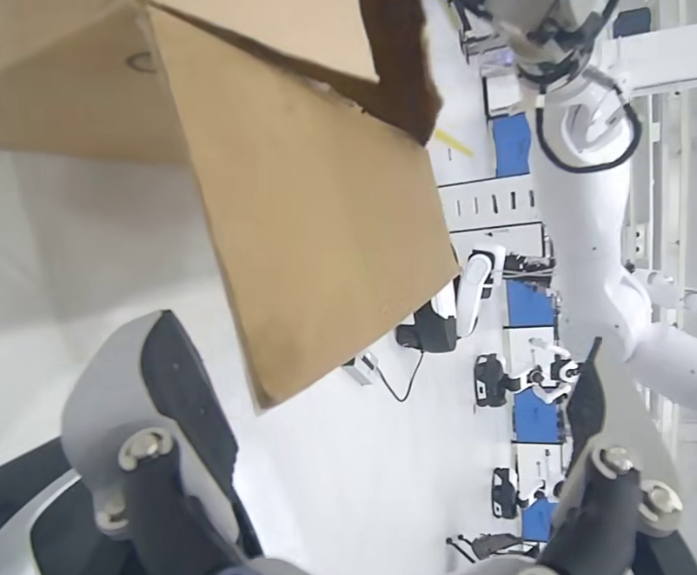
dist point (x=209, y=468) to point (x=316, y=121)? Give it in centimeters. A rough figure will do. 16 cm
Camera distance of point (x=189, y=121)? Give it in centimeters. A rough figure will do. 13 cm
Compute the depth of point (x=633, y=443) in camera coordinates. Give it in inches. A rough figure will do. 3 in
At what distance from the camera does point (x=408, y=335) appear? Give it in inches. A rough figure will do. 97 in
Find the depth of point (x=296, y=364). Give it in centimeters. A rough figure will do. 15 cm
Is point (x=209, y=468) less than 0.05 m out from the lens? no
